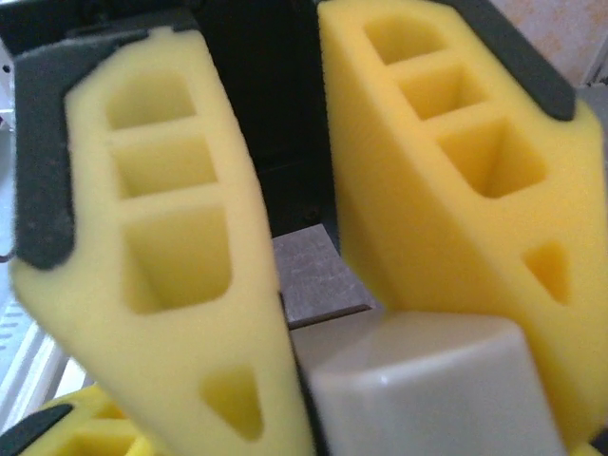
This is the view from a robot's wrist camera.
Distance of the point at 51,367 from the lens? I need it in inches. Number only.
12

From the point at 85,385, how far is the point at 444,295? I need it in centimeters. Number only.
35

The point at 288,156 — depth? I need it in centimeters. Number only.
10

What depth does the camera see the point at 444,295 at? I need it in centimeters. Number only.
5

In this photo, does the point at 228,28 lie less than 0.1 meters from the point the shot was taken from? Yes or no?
Yes

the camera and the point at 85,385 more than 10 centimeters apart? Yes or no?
Yes

